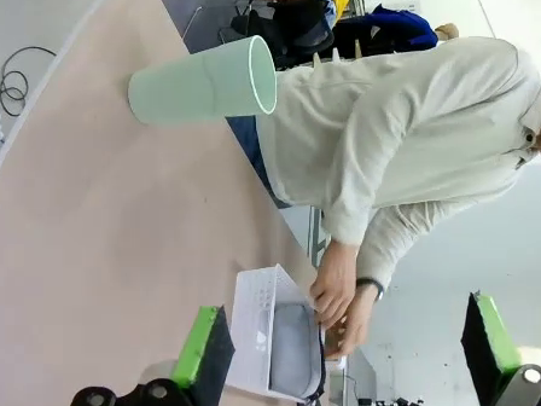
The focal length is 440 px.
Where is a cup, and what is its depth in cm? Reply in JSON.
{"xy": [203, 83], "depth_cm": 44.1}
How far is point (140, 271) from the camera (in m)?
0.47
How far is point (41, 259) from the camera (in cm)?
32.4
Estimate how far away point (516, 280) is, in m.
3.55
